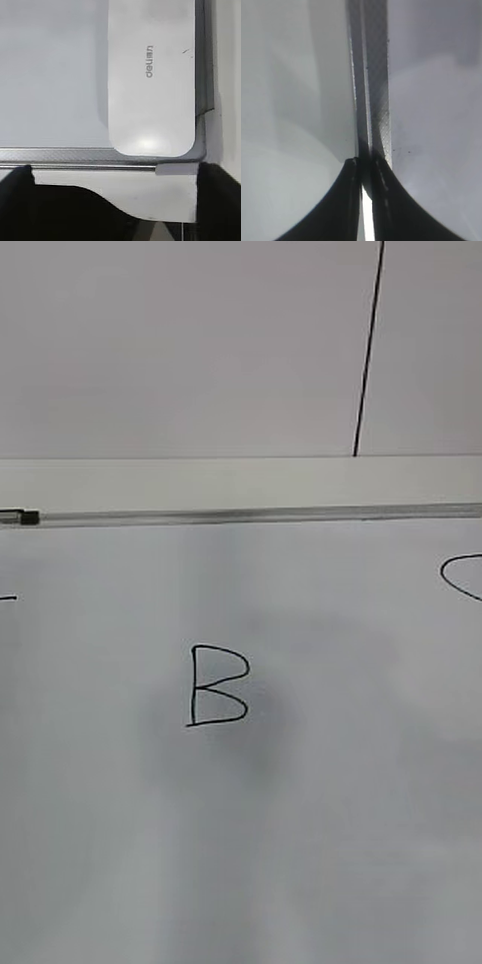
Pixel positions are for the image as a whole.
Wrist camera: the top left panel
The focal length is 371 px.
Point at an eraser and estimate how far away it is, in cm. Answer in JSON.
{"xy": [152, 65], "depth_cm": 25.3}
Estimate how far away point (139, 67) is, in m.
0.25
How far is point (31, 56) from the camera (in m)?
0.31
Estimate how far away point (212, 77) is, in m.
0.28
